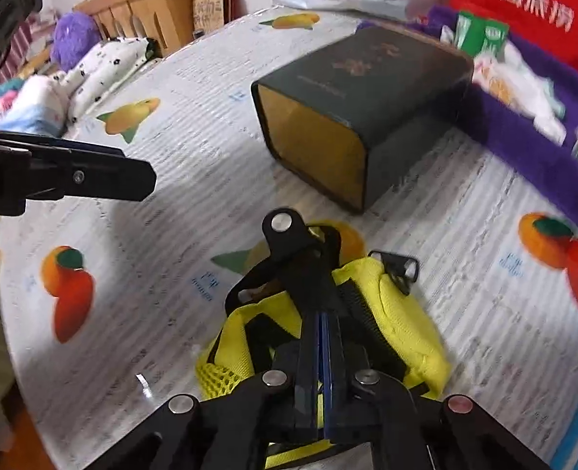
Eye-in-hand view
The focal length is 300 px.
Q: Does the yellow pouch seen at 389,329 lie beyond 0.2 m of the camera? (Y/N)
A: N
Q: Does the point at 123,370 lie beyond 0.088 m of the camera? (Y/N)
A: Y
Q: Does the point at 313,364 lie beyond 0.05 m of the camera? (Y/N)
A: Y
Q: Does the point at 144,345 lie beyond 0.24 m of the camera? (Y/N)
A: N
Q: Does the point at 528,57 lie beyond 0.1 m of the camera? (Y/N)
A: Y
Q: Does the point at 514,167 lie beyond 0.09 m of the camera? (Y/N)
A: Y
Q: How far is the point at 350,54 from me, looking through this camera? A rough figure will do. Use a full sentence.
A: From the viewpoint of this photo, the point at 350,54 is 0.14 m away.
